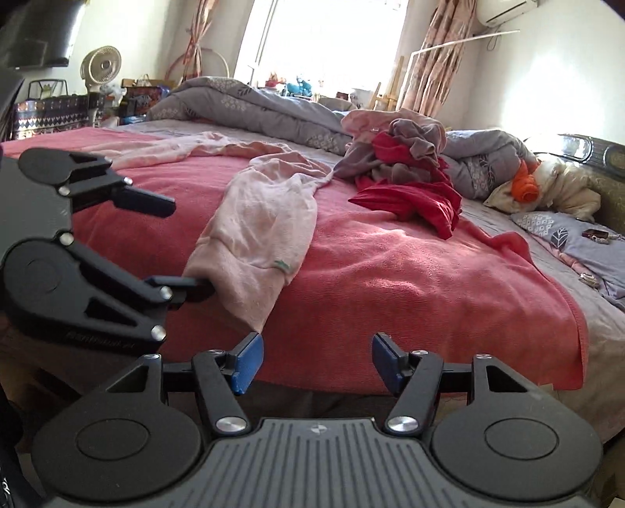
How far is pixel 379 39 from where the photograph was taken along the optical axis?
2424mm

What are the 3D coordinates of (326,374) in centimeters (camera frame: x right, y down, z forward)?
(0.5, 8.2, 21.1)

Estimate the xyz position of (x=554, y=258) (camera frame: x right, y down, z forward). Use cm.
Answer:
(65.0, -2.1, 61.3)

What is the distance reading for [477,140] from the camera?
41.07 inches

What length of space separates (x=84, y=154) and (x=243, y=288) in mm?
155

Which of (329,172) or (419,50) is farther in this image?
(419,50)

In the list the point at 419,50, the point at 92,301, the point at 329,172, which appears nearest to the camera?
the point at 92,301

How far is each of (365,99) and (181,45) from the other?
1.988m

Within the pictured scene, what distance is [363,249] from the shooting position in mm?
260

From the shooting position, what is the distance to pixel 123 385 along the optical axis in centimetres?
6.4

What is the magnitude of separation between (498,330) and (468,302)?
0.044 m

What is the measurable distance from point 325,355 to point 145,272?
0.160m

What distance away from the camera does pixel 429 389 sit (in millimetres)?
69

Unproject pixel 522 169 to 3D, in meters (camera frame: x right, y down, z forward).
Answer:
(0.892, -0.429, 1.003)

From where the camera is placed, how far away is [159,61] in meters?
2.024

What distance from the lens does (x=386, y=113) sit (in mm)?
653

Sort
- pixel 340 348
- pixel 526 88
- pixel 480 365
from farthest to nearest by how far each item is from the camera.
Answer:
pixel 526 88 → pixel 340 348 → pixel 480 365

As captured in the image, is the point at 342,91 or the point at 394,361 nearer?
the point at 394,361

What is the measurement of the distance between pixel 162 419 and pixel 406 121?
613mm

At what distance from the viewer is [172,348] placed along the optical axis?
0.199 meters

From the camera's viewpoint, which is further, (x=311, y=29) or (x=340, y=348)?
(x=311, y=29)

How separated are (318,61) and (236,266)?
134.48 inches

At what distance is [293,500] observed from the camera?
0.035m
